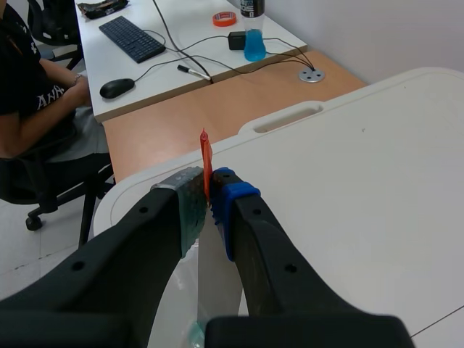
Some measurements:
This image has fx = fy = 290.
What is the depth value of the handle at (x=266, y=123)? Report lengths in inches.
About 15.5 inches from the camera.
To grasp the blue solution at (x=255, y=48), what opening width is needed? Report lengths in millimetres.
Around 57 millimetres across.
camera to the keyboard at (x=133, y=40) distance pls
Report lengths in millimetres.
About 1003 millimetres from the camera.
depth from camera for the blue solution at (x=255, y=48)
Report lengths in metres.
Estimated at 0.849 metres.
